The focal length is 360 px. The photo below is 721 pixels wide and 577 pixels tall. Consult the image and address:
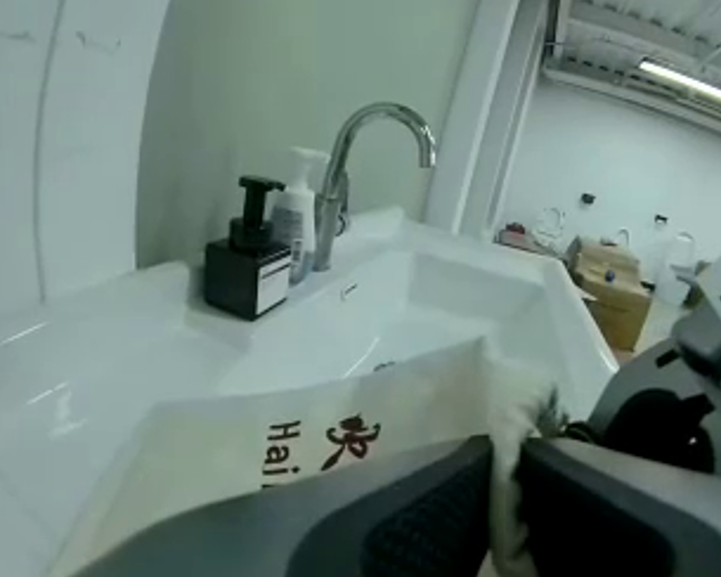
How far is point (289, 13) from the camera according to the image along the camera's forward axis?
1.925 ft

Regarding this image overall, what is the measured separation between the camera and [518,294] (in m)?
0.749

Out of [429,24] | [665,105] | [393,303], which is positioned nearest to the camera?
[393,303]

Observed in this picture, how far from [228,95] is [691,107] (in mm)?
5359

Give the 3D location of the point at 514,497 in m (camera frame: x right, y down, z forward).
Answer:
(0.041, 0.064, 0.092)

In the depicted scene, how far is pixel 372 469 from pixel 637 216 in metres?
5.287

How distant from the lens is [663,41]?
216.6 cm

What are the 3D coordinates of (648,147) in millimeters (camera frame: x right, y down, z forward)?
(3685, -1929, 3448)

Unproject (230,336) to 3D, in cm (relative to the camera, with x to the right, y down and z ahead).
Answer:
(-13.2, 4.8, 38.1)

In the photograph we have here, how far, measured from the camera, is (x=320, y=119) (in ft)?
2.658

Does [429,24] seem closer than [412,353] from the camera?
No

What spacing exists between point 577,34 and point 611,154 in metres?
1.686

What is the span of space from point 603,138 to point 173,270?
5.091m

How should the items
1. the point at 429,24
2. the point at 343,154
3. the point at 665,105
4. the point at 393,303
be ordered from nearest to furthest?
the point at 343,154 → the point at 393,303 → the point at 429,24 → the point at 665,105

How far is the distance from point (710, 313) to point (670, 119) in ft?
17.836

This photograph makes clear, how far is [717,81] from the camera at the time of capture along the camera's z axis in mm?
2274

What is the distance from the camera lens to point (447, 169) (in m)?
1.777

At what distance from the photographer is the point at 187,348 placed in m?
0.360

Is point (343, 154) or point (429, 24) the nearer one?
point (343, 154)

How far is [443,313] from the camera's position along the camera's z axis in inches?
31.93

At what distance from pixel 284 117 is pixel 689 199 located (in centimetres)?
528.9

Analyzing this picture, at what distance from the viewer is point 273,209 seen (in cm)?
45.4

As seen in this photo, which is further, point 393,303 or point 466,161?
point 466,161
